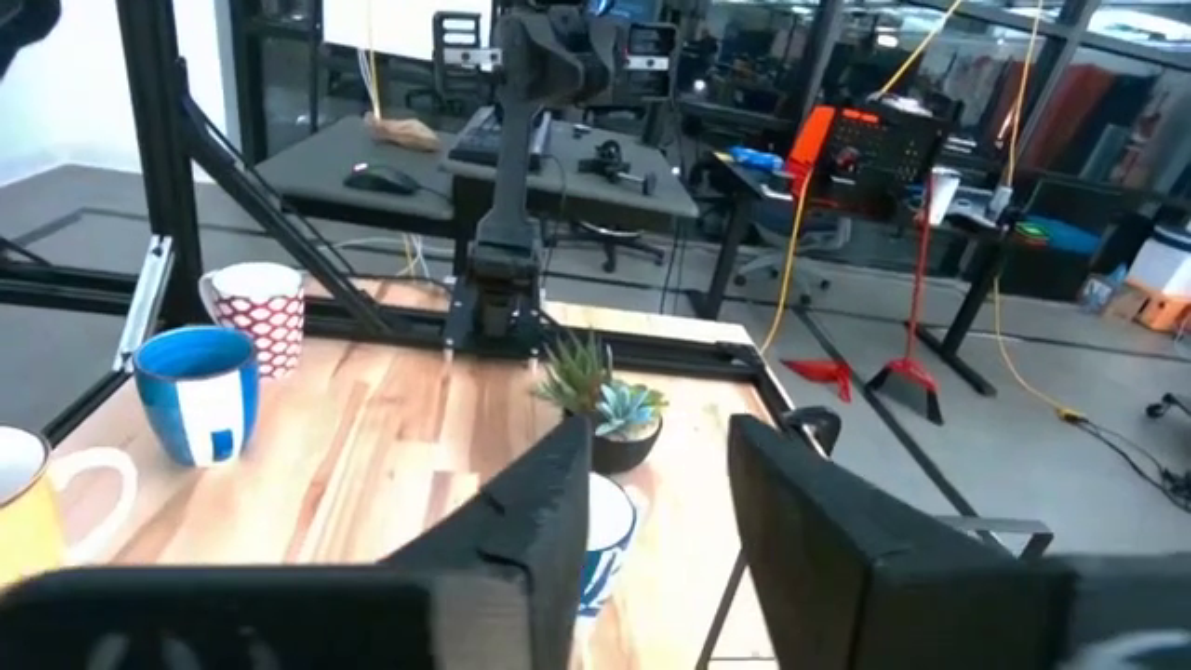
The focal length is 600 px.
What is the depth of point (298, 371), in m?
0.67
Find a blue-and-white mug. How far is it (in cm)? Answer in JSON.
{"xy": [220, 399], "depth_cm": 48.2}
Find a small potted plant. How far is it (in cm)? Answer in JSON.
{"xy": [629, 402], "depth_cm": 57.8}
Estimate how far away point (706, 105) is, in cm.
345.6
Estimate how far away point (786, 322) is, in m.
3.28
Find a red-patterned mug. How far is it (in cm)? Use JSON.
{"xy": [250, 291], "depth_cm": 59.8}
